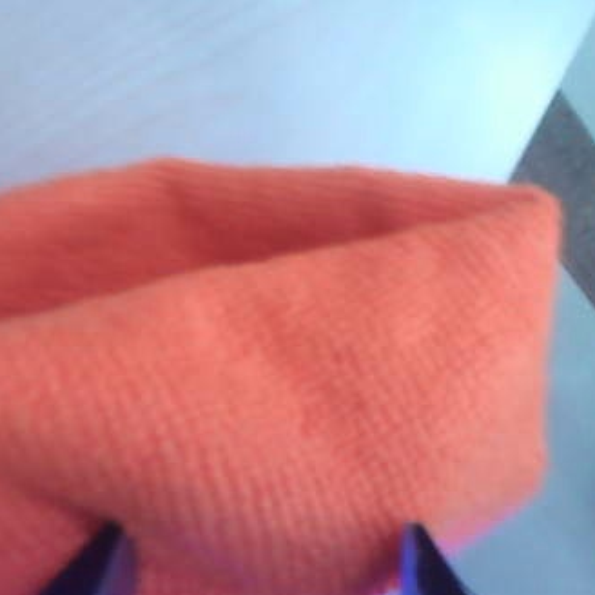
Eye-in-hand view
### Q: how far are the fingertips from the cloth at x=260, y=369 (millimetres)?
Distance is 20 millimetres.

